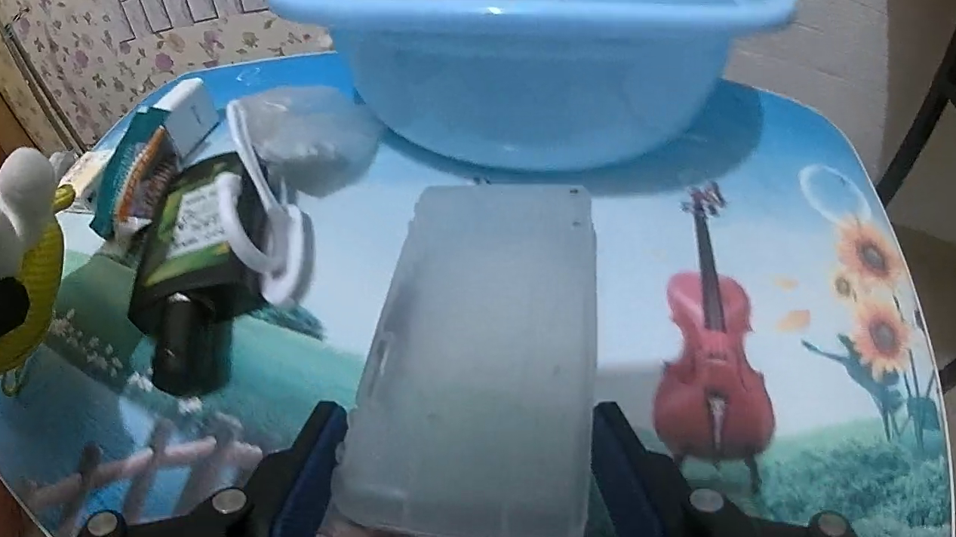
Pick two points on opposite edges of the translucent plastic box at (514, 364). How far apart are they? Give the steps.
True size ≈ 6.1 cm
Edges: (370, 350), (594, 372)
Size in the image = √((594 - 370)² + (372 - 350)²) = 225 px
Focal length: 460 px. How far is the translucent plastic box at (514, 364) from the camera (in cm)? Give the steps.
Distance from the camera = focal length × true size / size in the image = 460 × 6.1 / 225 = 12.5 cm
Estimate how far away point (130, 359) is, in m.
0.16
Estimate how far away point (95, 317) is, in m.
0.18
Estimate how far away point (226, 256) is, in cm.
15.9
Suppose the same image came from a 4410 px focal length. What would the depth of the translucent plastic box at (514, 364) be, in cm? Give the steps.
Distance from the camera = focal length × true size / size in the image = 4410 × 6.1 / 225 = 119.6 cm
